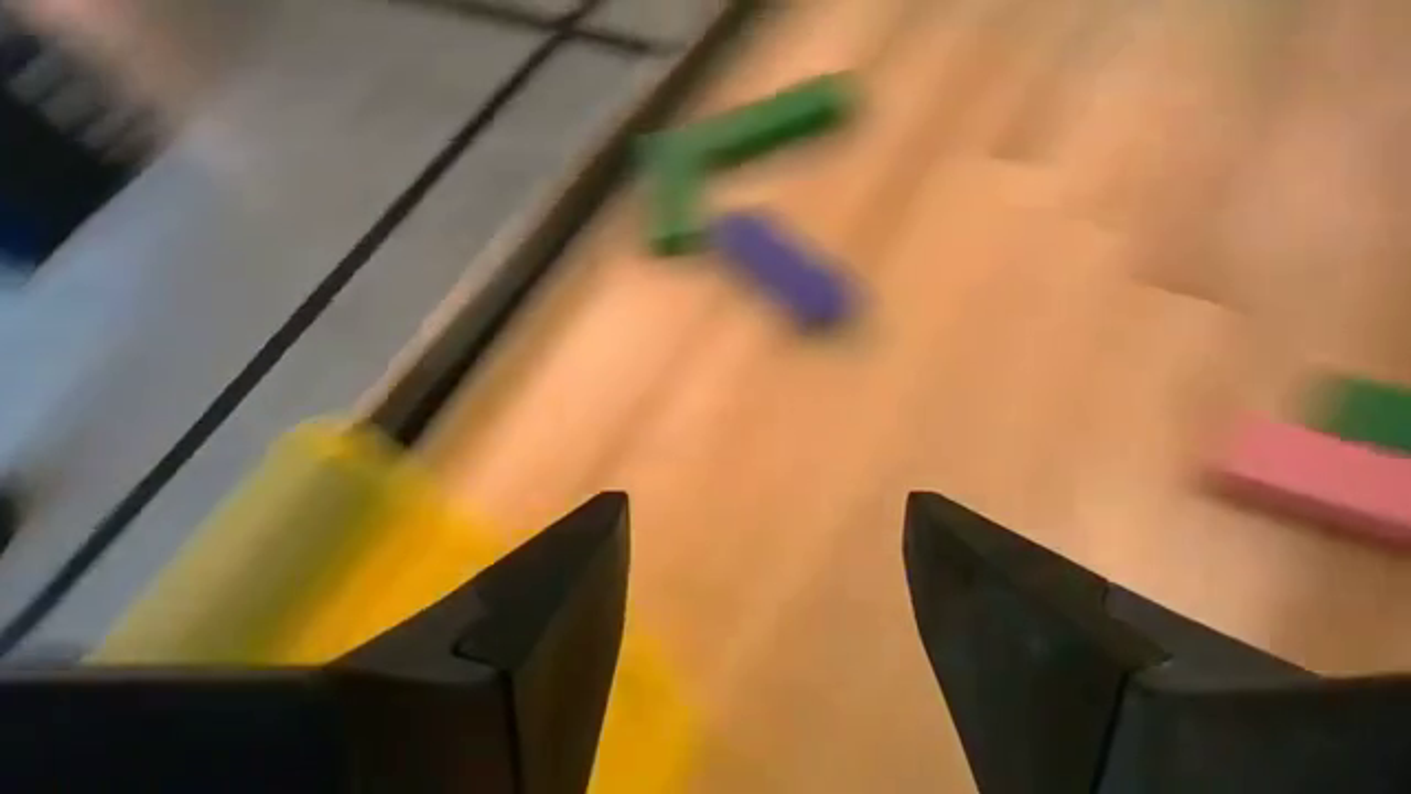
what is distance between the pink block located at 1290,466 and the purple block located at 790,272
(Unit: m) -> 0.189
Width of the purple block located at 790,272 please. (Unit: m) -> 0.027
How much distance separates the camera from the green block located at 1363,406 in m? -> 0.230
